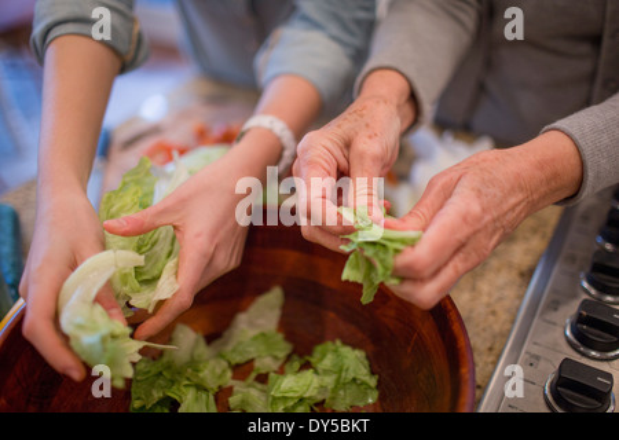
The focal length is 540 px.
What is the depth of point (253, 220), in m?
0.472
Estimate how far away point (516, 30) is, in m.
0.579
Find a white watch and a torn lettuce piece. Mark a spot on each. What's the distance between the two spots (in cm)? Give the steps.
White watch: at (278, 132), depth ~ 53.7 cm
Torn lettuce piece: at (157, 239), depth ~ 45.8 cm
Gap across the image ~ 14.2 cm
Depth gap = 53.7 - 45.8 = 7.9 cm
Distance = sqrt(gap across the image**2 + depth gap**2) = sqrt(14.2**2 + 7.9**2) = 16.2 cm
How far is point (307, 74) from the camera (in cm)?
59.3
